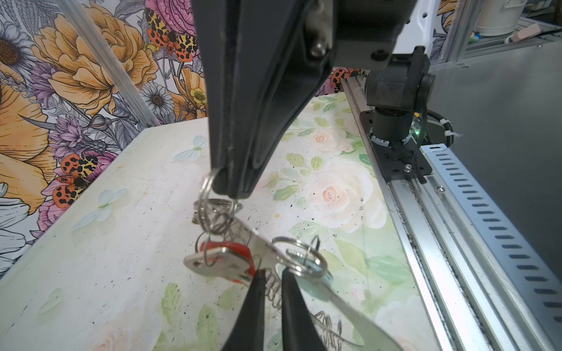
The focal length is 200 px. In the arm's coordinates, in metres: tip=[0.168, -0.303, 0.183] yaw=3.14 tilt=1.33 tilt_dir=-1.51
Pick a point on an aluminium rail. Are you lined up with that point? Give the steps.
Aluminium rail: at (426, 213)
Where the gripper would land if lowered straight down: below the picture
Error right in the picture ≈ 0.182 m
Error up in the picture ≈ 0.134 m
Picture right, in the arm's axes = (cos(yaw), sin(yaw)) = (cos(3.14), sin(3.14)) = (-1.000, 0.002)
Picture up, in the arm's axes = (-sin(yaw), cos(yaw)) = (-0.002, -1.000)
Move = error right · picture right + error up · picture up = 0.182 · (-1.000, 0.002) + 0.134 · (-0.002, -1.000) = (-0.182, -0.134) m
Target = tip + move = (0.168, -0.303) + (-0.182, -0.134) = (-0.014, -0.437) m
Distance to move = √((-0.182)² + (-0.134)²) = 0.226 m
Lined up (within 0.02 m)? 0.226 ≥ 0.02, so no
